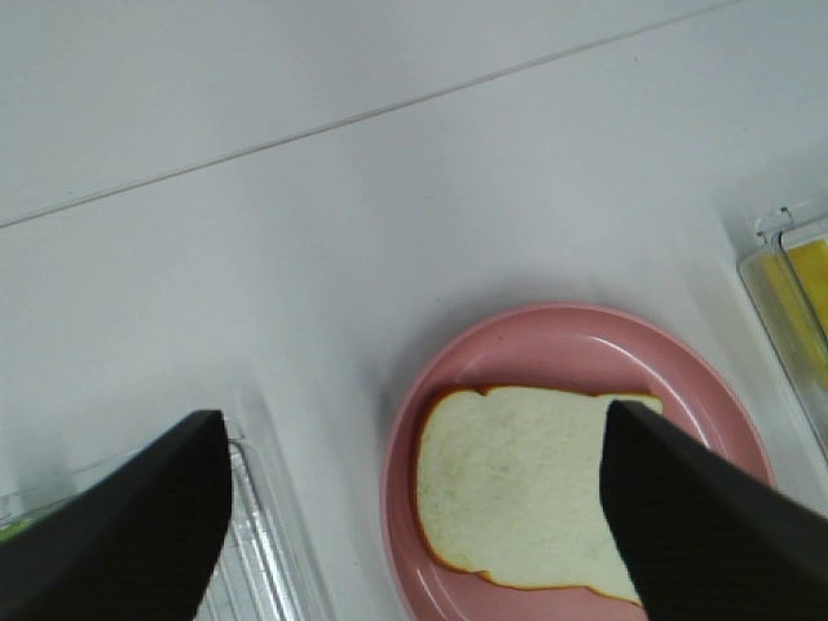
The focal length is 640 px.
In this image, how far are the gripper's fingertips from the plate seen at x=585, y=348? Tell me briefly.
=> 26.4 centimetres, roughly.
